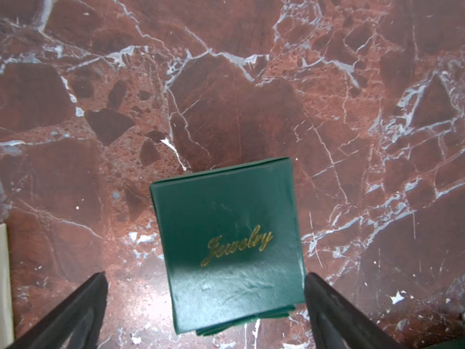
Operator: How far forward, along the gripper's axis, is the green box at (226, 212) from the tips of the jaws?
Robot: 3.0 cm.
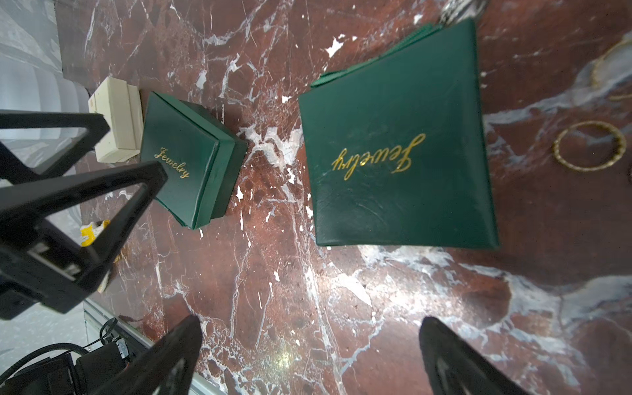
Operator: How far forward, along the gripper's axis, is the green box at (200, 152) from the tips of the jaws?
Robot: 11.7 cm.
